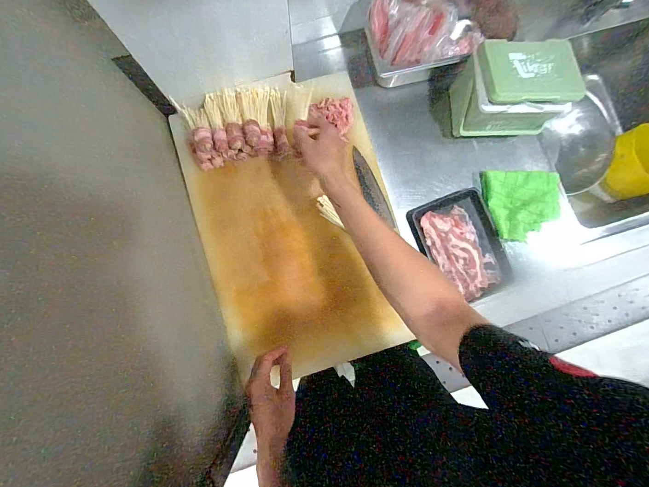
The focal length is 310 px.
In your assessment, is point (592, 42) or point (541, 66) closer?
point (541, 66)

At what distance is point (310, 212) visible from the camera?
631 mm

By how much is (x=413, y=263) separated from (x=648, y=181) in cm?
97.9

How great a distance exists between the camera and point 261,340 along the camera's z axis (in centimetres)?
59.8

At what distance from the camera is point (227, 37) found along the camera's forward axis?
0.574 meters

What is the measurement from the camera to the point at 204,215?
62.5cm

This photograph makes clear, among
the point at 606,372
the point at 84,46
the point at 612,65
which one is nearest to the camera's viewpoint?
the point at 84,46

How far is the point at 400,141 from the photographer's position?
0.721m

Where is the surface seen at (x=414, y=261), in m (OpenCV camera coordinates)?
(0.126, 0.025, 0.429)

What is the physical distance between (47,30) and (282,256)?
1.484 ft

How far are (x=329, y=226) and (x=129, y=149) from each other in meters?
0.379

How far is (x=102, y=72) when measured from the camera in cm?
44.6

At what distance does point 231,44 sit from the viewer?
1.926 ft

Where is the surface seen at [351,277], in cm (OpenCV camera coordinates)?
(5.5, 7.0, 62.9)

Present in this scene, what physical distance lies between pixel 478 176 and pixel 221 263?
0.576 m

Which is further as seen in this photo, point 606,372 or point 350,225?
point 606,372

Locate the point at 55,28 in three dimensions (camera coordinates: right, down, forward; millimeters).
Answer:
(-327, -261, 372)

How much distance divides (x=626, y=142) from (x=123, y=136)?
4.396 feet

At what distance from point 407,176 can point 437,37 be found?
10.87 inches

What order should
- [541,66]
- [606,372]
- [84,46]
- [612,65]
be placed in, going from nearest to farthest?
[84,46] < [541,66] < [612,65] < [606,372]

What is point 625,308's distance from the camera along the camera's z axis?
1477 mm

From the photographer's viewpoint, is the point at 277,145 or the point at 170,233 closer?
the point at 170,233

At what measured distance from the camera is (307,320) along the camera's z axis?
0.620 metres
